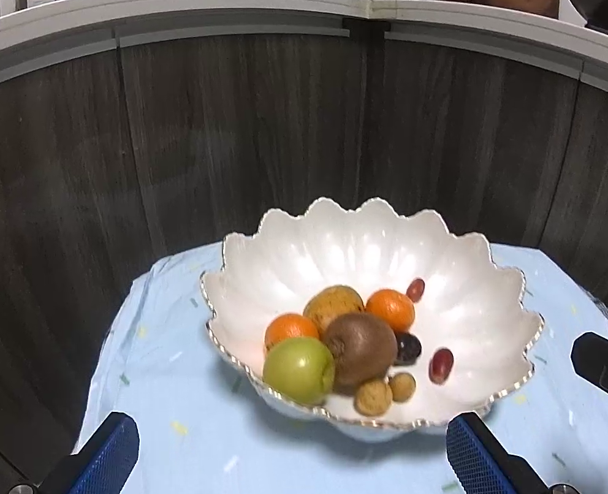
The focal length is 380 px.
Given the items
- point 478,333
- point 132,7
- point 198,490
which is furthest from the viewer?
point 132,7

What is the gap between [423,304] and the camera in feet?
1.20

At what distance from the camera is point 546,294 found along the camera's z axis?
391mm

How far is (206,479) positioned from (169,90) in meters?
0.44

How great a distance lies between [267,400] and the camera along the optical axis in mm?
213

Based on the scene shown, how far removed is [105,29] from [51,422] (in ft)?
1.92

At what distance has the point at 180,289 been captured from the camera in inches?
14.99

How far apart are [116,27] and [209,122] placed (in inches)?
7.55

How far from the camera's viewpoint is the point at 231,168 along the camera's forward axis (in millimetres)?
552

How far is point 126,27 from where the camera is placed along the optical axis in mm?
361

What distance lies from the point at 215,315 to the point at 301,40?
469 mm

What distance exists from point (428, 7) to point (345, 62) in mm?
183

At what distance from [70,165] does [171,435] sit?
1.104 feet

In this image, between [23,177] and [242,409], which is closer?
[242,409]

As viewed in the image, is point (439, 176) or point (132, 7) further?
point (439, 176)

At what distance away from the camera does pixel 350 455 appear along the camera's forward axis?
0.23 m

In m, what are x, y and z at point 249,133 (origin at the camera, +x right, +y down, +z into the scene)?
(-0.080, -0.173, 0.550)

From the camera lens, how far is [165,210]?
1.654 ft

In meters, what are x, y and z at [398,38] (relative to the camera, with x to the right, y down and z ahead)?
(0.161, -0.367, 0.571)

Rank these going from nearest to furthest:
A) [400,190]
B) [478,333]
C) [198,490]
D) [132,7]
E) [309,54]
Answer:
[198,490], [478,333], [132,7], [309,54], [400,190]

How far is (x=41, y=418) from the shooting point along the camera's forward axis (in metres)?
0.45

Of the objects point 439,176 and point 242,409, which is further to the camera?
point 439,176

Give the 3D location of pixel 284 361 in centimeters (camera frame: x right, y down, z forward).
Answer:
(-1.2, 7.0, 22.4)
